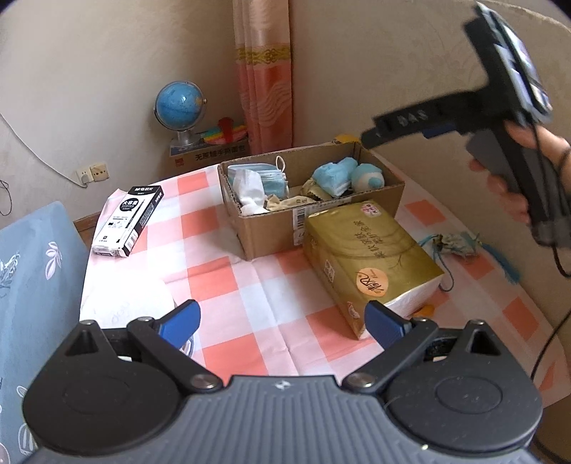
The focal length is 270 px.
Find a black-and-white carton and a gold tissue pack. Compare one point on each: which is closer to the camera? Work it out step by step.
Black-and-white carton: pixel (129, 214), depth ≈ 37.0 cm
Gold tissue pack: pixel (368, 257), depth ≈ 23.9 cm
Comparison: 23.9 < 37.0
Closer to the camera: gold tissue pack
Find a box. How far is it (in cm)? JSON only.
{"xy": [271, 235], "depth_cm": 30.1}
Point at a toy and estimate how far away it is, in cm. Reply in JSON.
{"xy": [368, 176], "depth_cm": 33.9}
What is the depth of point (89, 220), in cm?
117.5
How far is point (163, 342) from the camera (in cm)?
7.9
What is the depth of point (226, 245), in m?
0.34
